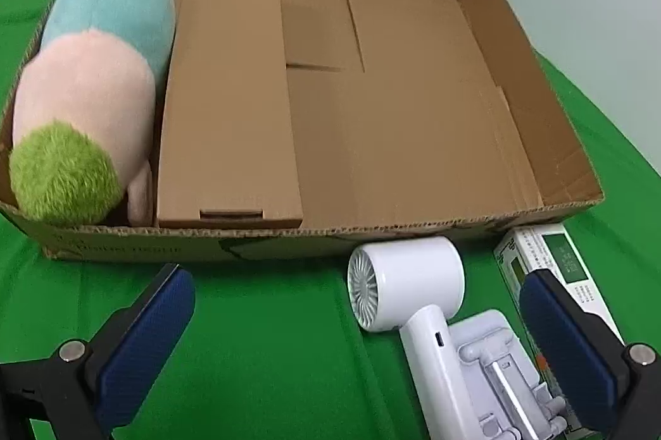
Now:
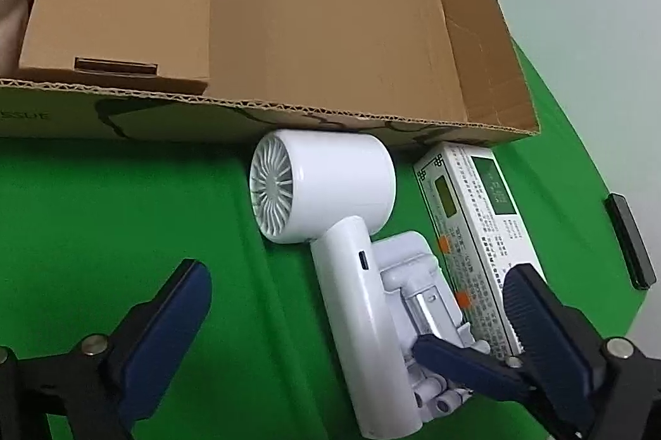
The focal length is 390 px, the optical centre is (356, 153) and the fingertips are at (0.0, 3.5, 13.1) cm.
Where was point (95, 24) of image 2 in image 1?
[207, 176]
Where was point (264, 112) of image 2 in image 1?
[349, 235]
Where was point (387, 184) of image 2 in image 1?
[457, 275]
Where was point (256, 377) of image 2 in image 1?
[356, 438]
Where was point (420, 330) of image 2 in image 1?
[497, 392]
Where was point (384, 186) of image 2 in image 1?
[454, 278]
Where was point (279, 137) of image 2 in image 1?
[365, 250]
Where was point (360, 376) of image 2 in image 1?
[439, 433]
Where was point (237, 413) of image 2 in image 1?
out of view
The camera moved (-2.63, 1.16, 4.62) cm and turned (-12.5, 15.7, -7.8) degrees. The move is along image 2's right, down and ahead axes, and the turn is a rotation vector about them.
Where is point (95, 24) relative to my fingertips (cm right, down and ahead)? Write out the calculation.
Match in image 1: (207, 176)
Lens distortion: too large to triangulate
Depth by eye ≈ 11.9 cm
Right of the camera ≈ -10.0 cm
Down from the camera ≈ -5.0 cm
From the fingertips = (right, down, depth) − fingertips = (-10.0, -5.0, 11.9) − (0.0, 3.5, 13.1) = (-10.0, -8.5, -1.2) cm
Is that point where the fingertips would close? no
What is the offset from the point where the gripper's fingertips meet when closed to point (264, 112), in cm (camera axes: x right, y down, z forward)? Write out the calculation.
Match in image 1: (349, 235)
Lens distortion: small
Corrected for the turn = (349, 235) rotated by (12.5, -15.7, 7.8) degrees = (234, 141)
Shift in x = 234 − 264 = -30 px
Pixels from centre = 234 − 356 = -122 px
Depth = (focal length × move right − pixels from centre × move ahead) ÷ shift = (390 × (-2.63) − (-122) × 4.62) ÷ (-30) = (-1025.7 − (-563.64)) ÷ (-30) = -462.06 ÷ (-30) = 15.4 cm
Right of the camera = (x − centre x) × depth ÷ focal length = (264 − 356) × 15.4 ÷ 390 = -3.6 cm
Down from the camera = (y − centre y) × depth ÷ focal length = (112 − 153) × 15.4 ÷ 390 = -1.6 cm
From the fingertips = (right, down, depth) − fingertips = (-3.6, -1.6, 15.4) − (0.0, 3.5, 13.1) = (-3.6, -5.1, 2.3) cm
Is that point where the fingertips would close? no
